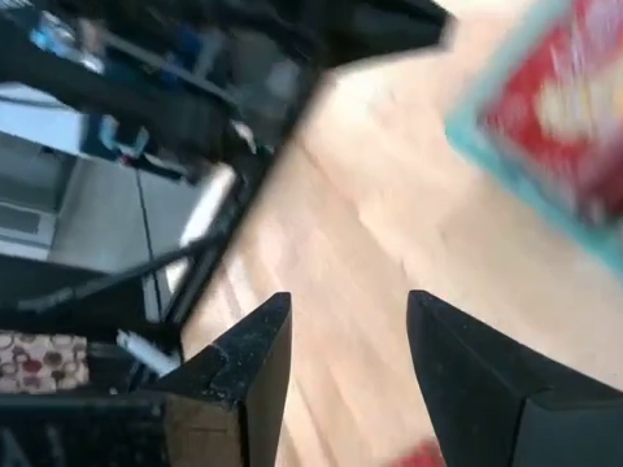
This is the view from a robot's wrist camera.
Q1. If something struck the popcorn bag at x=597, y=110 on its left as seen in the photo, would the popcorn bag at x=597, y=110 move toward the edge or the middle of the frame?
A1. The edge

Q2. Left or right: which direction should I push the popcorn bag at x=597, y=110 to widen its gap from the photo's centre line?
A2. Right

